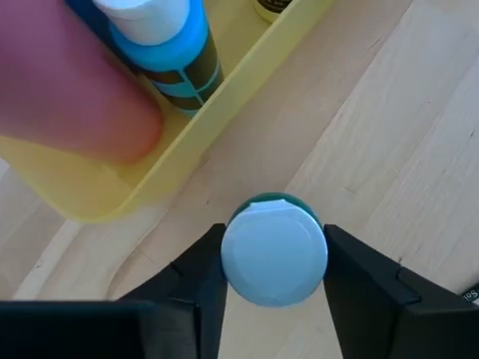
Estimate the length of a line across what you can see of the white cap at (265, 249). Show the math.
Actual size ≈ 2.7 cm
Edges: (221, 249), (327, 249)
Size in pixels = 327 - 221 = 106 px
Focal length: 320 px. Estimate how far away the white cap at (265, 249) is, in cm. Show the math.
Distance from the camera = focal length × actual size / size in pixels = 320 × 2.7 / 106 = 8.2 cm
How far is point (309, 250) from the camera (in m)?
0.080
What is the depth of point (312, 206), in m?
0.179
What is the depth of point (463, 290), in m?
0.172
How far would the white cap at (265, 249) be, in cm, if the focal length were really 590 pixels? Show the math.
Distance from the camera = focal length × actual size / size in pixels = 590 × 2.7 / 106 = 15.0 cm
